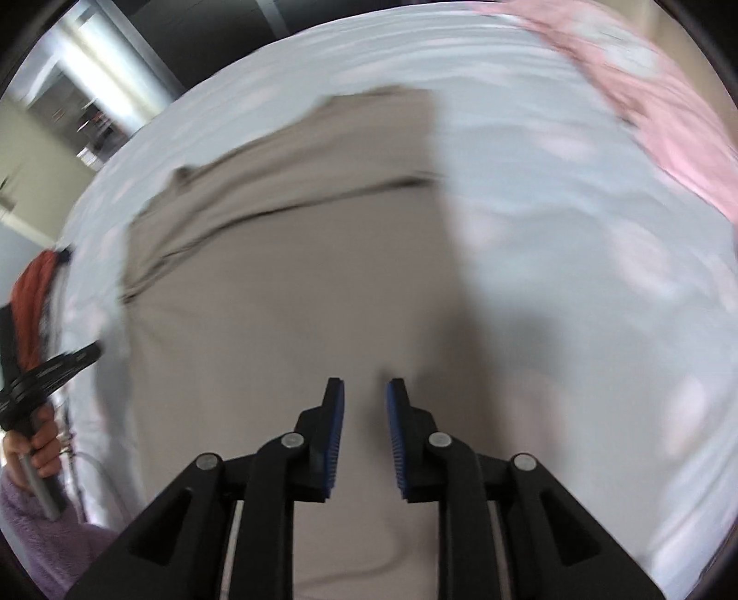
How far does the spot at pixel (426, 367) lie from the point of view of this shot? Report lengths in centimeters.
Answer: Depth: 16.7 cm.
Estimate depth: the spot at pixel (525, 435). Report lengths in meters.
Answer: Estimated at 0.142 m.
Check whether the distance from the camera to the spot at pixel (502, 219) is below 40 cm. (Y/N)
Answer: Y
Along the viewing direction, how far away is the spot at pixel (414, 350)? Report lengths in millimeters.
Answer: Looks like 172 mm.
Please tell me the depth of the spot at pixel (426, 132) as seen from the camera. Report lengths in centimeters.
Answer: 21.9 cm or so.
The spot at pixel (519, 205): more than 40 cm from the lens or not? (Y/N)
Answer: N
